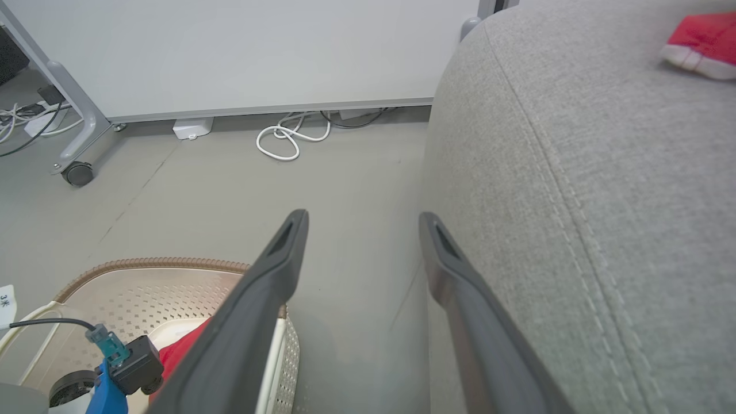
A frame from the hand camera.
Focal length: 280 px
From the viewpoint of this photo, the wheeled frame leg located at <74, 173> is 66.0 cm away.
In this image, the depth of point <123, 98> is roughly 69.2 cm.
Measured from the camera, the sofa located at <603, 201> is 10.7 cm away.
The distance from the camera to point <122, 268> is 33.2 cm.
